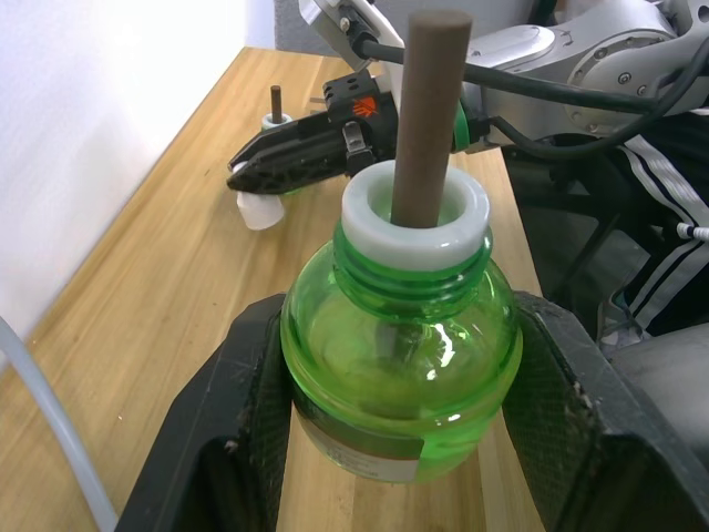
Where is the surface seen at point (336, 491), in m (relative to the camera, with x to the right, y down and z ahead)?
(-0.008, 0.100, 0.190)

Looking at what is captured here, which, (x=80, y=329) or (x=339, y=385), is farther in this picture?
(x=80, y=329)

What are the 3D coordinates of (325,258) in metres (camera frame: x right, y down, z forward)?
(-0.005, -0.001, 0.078)

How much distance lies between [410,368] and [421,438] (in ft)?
0.039

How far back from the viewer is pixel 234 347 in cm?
7.0

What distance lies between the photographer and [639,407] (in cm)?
6.0

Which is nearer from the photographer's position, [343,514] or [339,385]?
[339,385]

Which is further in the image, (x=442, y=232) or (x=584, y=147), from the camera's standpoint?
(x=584, y=147)

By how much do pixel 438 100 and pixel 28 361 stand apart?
0.232m

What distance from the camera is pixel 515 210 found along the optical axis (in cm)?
32.9

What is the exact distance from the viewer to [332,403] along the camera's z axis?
6.9 centimetres

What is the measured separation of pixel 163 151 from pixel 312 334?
0.333 metres

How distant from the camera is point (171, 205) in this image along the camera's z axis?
0.315 meters

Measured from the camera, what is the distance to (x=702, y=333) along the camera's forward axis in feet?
0.994

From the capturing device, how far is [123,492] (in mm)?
181

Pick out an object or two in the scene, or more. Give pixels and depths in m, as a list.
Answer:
- green liquid bottle (398, 377): 0.066 m

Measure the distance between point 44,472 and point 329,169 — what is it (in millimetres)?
203

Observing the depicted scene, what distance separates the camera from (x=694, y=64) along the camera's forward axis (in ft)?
0.625
